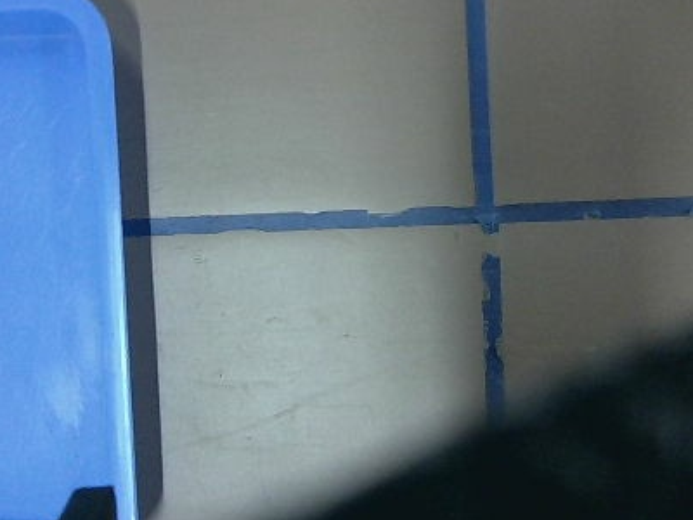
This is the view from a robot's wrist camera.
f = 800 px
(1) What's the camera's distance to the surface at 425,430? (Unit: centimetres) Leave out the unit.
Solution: 45.2
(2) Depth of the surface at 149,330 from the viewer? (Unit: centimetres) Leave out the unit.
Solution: 45.4
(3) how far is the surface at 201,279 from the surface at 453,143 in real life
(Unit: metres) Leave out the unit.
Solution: 0.157
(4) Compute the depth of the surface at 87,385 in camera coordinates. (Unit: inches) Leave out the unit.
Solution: 18.1
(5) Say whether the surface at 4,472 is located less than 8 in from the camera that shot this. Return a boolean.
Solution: False
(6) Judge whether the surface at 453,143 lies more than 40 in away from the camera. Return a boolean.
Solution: False
